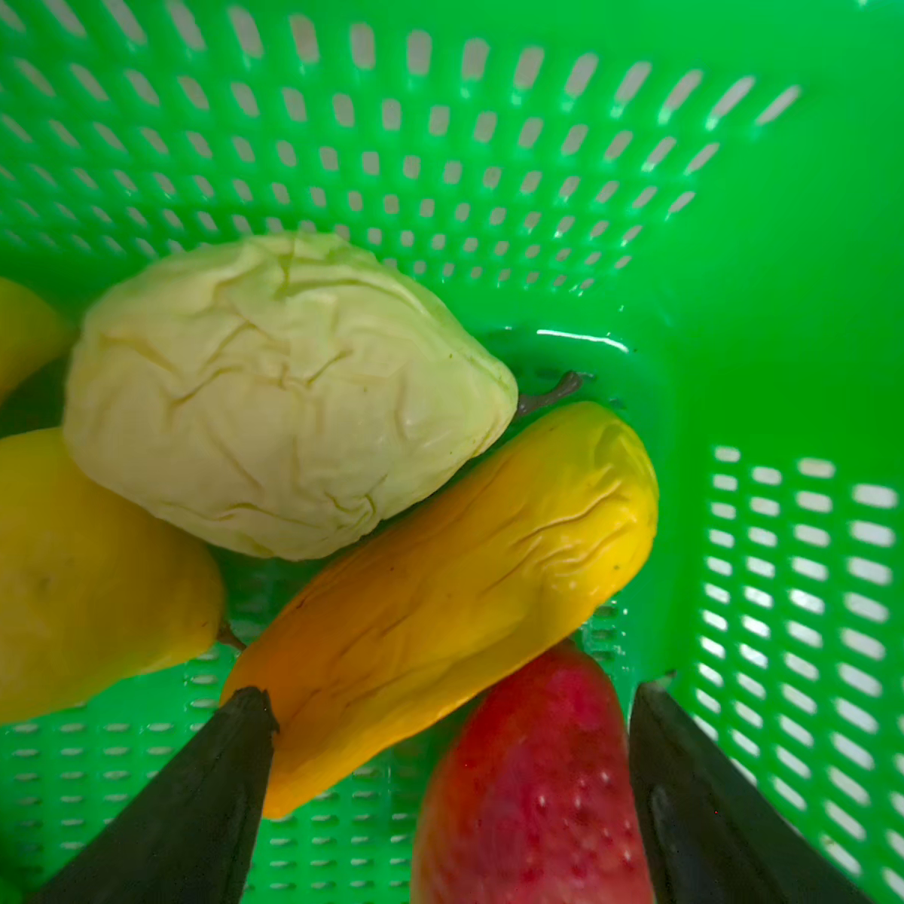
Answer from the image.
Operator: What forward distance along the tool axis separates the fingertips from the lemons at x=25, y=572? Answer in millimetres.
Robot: Roughly 11 millimetres
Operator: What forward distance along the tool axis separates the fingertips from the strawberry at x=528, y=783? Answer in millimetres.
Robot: Roughly 10 millimetres
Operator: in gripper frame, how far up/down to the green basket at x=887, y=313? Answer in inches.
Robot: Up 2.5 inches
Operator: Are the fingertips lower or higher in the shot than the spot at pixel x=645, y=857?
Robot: Higher
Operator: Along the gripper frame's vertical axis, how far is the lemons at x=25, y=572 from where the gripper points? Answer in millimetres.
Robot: Up 24 millimetres
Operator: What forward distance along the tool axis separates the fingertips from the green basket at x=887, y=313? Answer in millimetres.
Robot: Roughly 30 millimetres
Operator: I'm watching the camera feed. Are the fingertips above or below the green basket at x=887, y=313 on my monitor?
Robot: Below
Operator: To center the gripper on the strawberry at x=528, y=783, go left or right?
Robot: Right
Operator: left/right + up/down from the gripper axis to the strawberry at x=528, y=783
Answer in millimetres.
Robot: Right 21 millimetres, down 36 millimetres
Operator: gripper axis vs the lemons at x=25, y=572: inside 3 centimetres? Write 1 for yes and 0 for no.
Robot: 0
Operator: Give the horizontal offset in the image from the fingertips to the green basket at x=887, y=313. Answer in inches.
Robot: Right 3.3 inches
